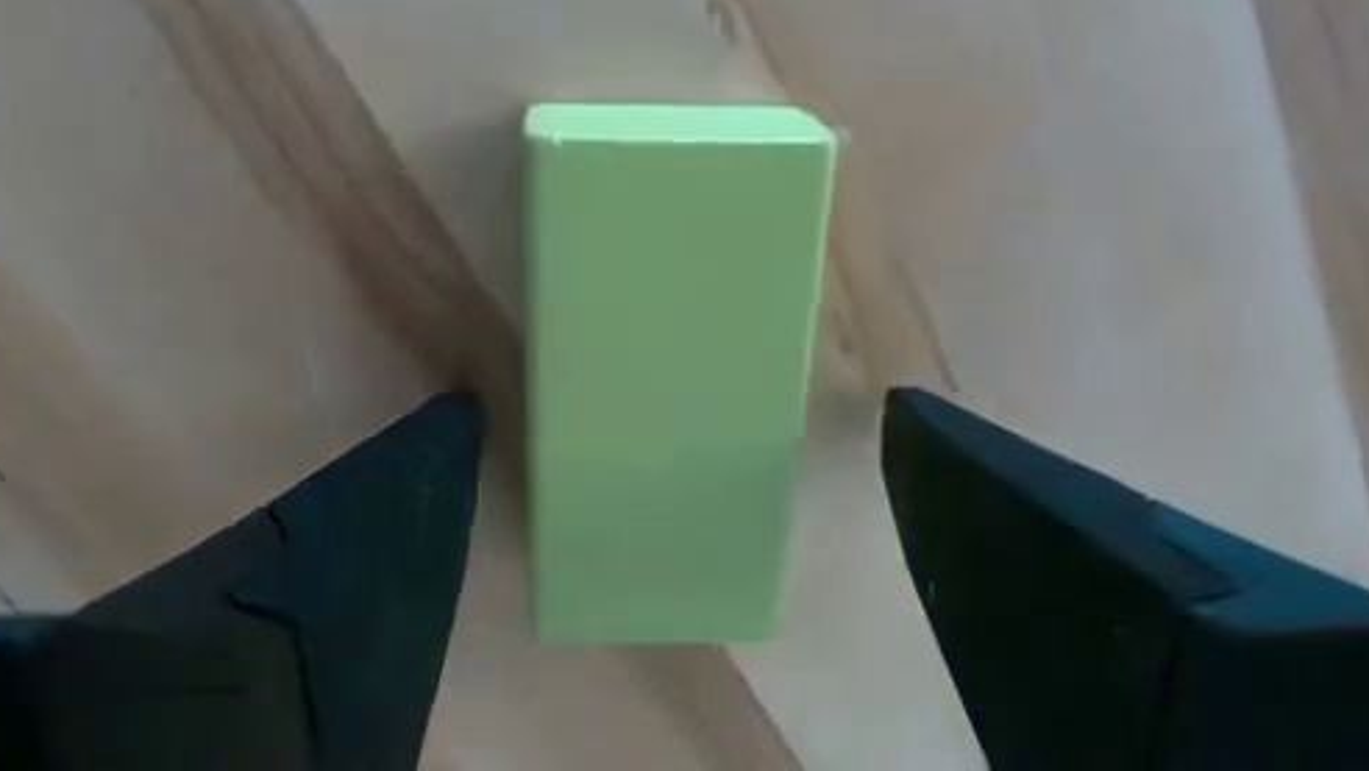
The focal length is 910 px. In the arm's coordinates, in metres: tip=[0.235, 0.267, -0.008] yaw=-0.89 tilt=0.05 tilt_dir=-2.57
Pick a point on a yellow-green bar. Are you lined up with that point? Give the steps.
Yellow-green bar: at (674, 371)
Where the gripper would land: (690, 424)
Gap right in the image ≈ -0.003 m
Gap up in the image ≈ 0.014 m
Image right, in the arm's axes = (cos(yaw), sin(yaw)) = (cos(-0.89), sin(-0.89)) = (0.629, -0.777)
Image up, in the arm's axes = (-sin(yaw), cos(yaw)) = (0.777, 0.629)
Move = gap right × image right + gap up × image up = -0.003 × (0.629, -0.777) + 0.014 × (0.777, 0.629) = (0.009, 0.011) m
Target = tip + move = (0.235, 0.267) + (0.009, 0.011) = (0.244, 0.278) m
Length of the move = √(0.009² + 0.011²) = 0.014 m
Lined up (within 0.02 m)? 0.014 < 0.02, so yes
